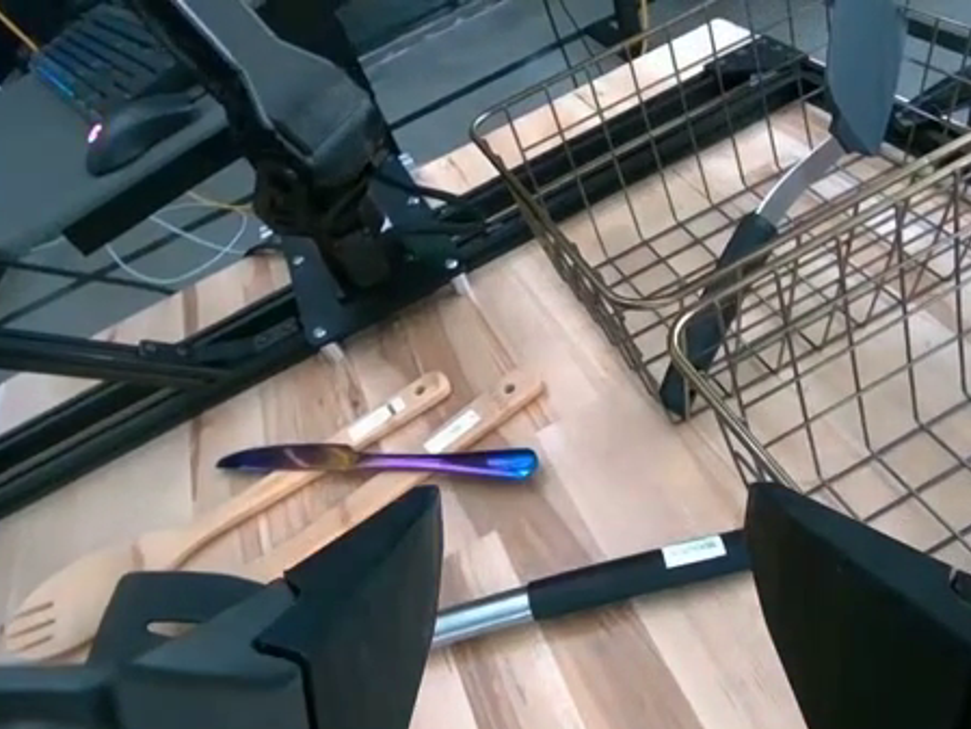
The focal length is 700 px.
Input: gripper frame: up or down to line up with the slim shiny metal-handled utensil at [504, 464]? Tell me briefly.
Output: Go down.
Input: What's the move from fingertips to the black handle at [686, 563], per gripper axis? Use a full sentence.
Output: Move 2.2 in to the right, 5.1 in down and 6.7 in forward.
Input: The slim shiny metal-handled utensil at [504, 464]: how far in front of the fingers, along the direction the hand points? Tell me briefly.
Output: Still 9.9 in.
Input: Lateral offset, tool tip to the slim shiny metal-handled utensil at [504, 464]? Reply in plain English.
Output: For the slim shiny metal-handled utensil at [504, 464]: 1.1 in to the left.
